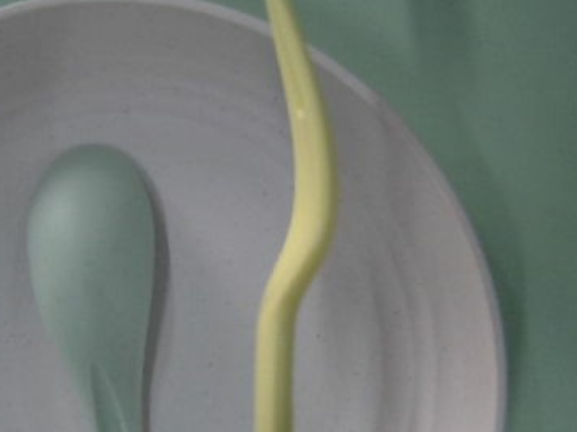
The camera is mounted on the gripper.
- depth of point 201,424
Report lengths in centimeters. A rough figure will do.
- 20 cm.
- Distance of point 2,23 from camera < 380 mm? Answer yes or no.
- Yes.
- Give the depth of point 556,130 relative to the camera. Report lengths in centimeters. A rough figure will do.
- 20 cm.
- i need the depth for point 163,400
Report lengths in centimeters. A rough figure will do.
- 20 cm.
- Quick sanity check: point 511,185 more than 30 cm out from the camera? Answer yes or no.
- No.
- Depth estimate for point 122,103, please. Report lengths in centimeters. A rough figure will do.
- 20 cm.
